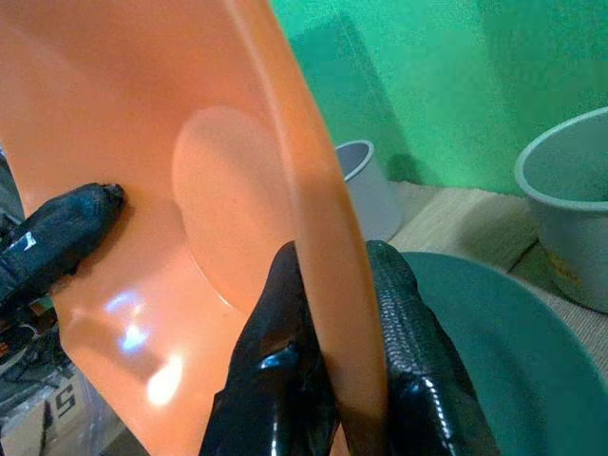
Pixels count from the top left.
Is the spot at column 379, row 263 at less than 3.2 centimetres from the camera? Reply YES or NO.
NO

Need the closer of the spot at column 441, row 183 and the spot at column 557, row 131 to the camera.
the spot at column 557, row 131

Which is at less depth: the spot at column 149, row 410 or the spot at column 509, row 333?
the spot at column 149, row 410

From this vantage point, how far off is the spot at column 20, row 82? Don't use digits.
sixteen centimetres

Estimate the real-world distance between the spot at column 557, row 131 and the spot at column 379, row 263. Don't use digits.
twenty-two centimetres

